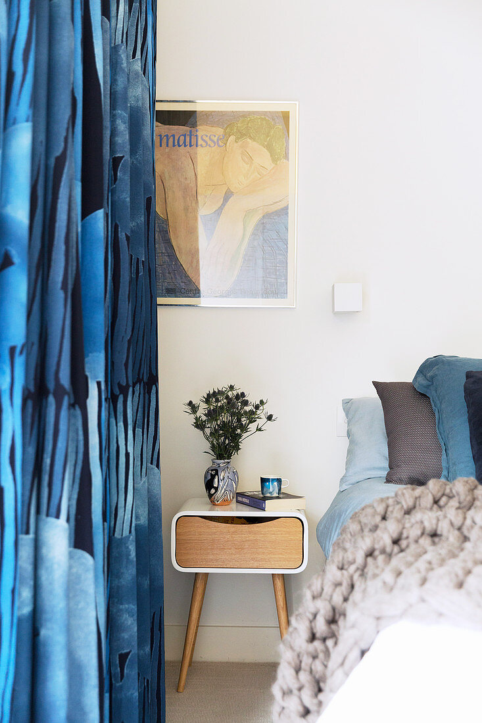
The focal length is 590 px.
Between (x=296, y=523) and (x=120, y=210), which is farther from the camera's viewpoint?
(x=296, y=523)

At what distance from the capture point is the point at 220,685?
2.22 meters

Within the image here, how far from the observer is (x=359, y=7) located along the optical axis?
257cm

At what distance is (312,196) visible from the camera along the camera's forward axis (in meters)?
2.57

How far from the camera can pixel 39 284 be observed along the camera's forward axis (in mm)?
903

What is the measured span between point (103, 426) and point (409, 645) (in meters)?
0.68

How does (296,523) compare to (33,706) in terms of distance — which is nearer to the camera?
(33,706)

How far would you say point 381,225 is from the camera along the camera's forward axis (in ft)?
8.43

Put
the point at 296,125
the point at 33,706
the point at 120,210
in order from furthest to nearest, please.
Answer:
the point at 296,125 → the point at 120,210 → the point at 33,706

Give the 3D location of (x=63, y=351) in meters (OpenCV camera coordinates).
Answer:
(-0.27, -0.01, 0.91)

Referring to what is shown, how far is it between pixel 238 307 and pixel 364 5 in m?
1.43

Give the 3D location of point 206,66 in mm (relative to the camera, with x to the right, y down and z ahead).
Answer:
(-153, -1299, 2584)

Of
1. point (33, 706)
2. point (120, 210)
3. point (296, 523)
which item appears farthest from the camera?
point (296, 523)

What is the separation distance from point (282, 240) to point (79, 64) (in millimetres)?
1632

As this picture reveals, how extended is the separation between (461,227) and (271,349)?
3.22 feet

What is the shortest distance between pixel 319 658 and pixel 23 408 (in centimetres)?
54

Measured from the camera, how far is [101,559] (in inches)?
40.0

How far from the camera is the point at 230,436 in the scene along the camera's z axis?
7.59 ft

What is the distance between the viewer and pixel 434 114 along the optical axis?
2.56 metres

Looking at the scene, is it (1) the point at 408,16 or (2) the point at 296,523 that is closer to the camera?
(2) the point at 296,523

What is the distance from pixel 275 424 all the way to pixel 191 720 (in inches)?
44.7

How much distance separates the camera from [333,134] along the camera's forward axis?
2.57m

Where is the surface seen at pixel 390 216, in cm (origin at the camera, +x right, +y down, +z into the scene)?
(65, -63, 257)
